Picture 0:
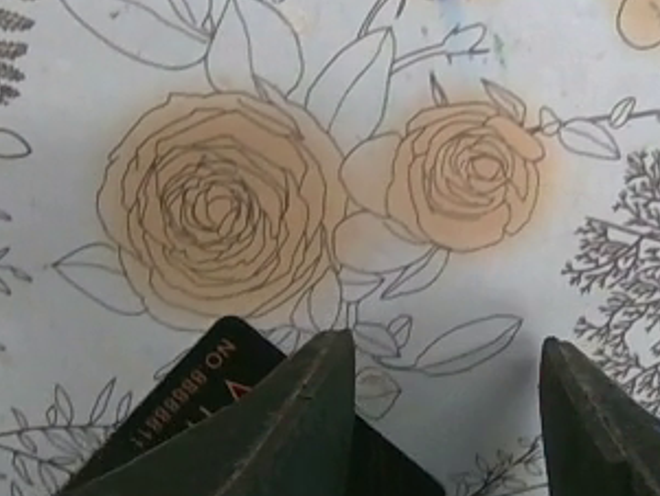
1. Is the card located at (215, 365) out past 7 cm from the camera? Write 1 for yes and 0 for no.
1
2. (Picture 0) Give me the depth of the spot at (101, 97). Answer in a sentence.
The spot at (101, 97) lies at roughly 14.3 cm from the camera.
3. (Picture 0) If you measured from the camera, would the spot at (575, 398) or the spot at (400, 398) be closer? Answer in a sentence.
For the spot at (575, 398) versus the spot at (400, 398), closer to the camera is the spot at (575, 398).
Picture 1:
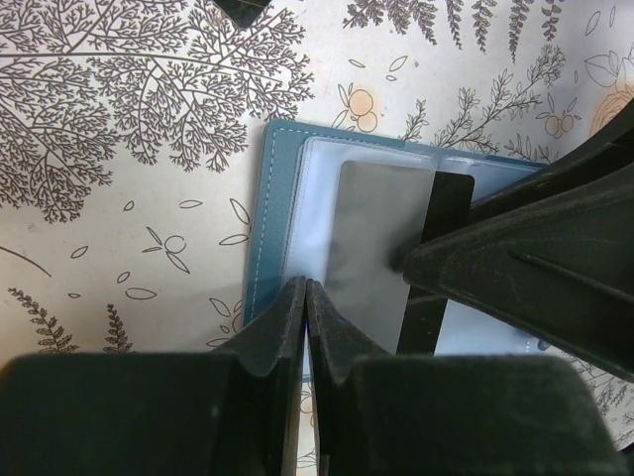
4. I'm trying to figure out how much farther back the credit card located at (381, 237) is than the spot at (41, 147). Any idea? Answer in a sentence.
Relative to the camera, the credit card located at (381, 237) is deeper than the spot at (41, 147) by 4.3 cm.
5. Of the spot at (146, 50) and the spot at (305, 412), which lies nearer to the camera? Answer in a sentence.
Looking at the spot at (146, 50) and the spot at (305, 412), the camera sits closer to the spot at (146, 50).
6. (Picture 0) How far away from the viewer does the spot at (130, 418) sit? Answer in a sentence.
Looking through the camera, the spot at (130, 418) is about 15.3 cm away.
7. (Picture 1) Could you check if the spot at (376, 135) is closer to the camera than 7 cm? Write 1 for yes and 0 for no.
0
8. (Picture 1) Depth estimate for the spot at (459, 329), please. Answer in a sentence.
The camera is separated from the spot at (459, 329) by 18.7 cm.
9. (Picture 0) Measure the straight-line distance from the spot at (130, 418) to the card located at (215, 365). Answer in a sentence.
From the spot at (130, 418) to the card located at (215, 365) it is 1.7 cm.
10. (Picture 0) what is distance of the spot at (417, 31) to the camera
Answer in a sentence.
Looking through the camera, the spot at (417, 31) is about 14.2 cm away.
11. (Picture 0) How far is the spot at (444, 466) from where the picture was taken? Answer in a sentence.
Relative to the camera, the spot at (444, 466) sits at a depth of 15.8 cm.
